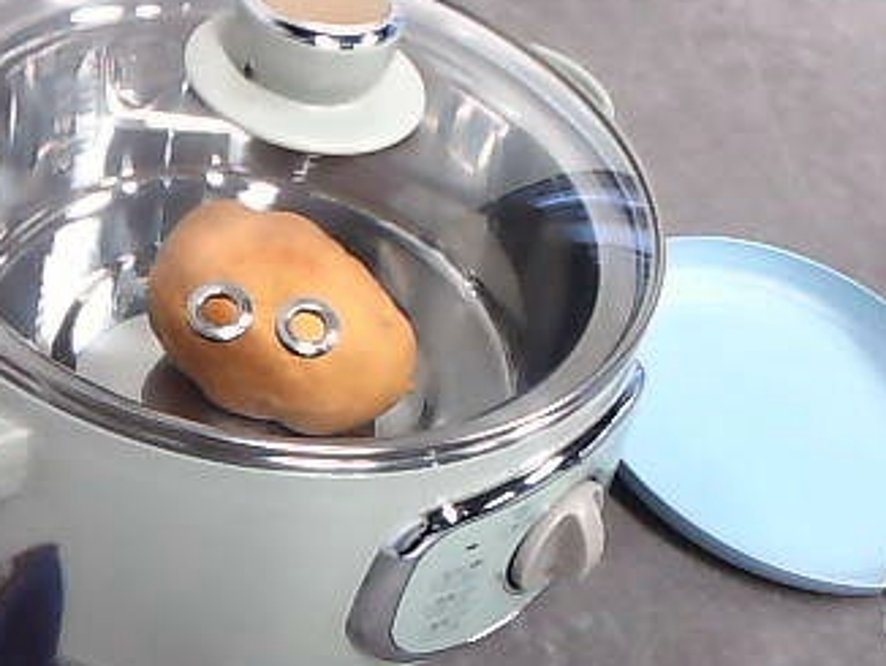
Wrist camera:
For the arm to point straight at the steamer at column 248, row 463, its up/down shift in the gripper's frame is 6 centimetres down.
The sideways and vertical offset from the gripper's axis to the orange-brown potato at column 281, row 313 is 6 centimetres to the left and 5 centimetres down.
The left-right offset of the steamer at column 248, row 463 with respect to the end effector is 6 centimetres to the left.
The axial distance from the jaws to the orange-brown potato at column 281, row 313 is 24 centimetres.
